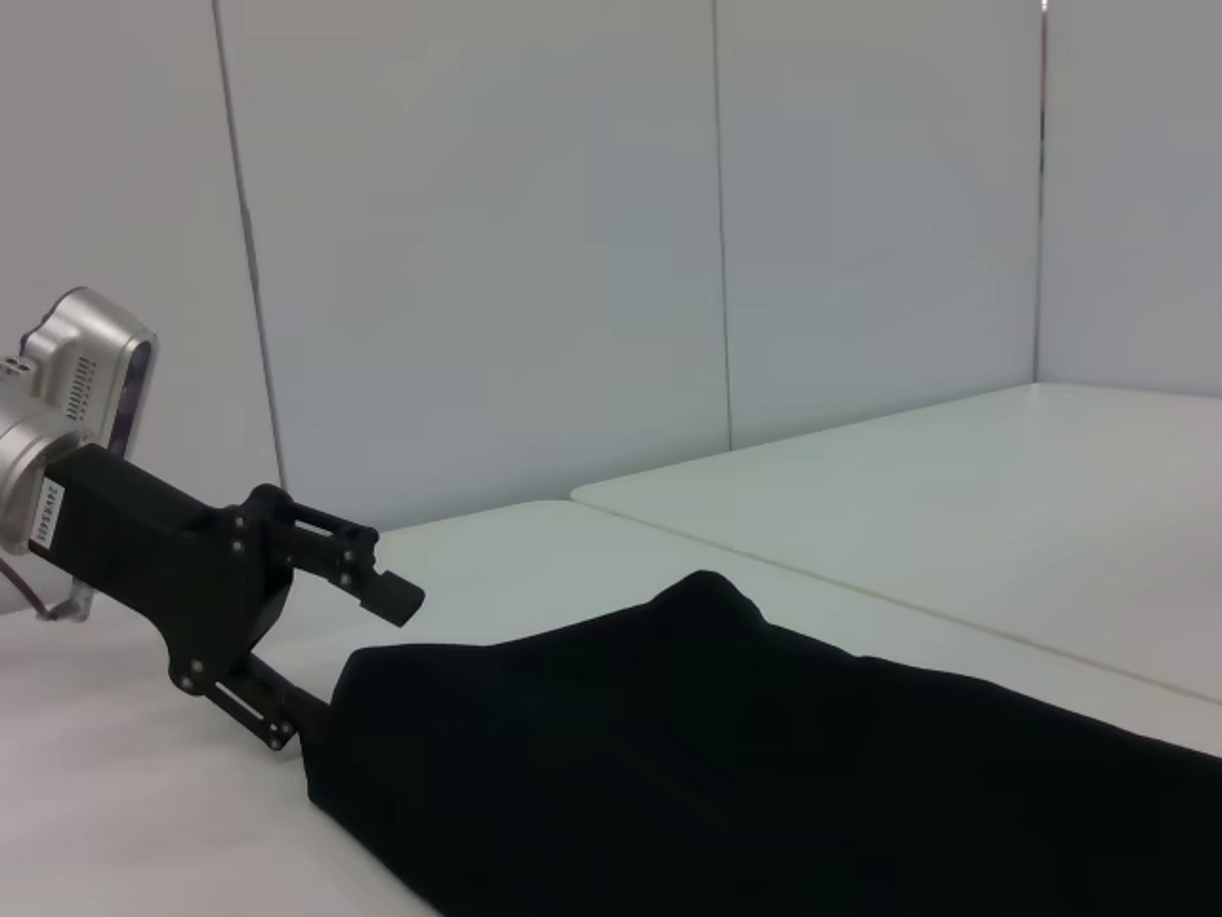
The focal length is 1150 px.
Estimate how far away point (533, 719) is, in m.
0.47
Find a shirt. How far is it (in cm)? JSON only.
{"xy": [764, 767], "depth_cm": 42.5}
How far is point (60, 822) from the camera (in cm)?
43.4
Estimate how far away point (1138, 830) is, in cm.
37.2
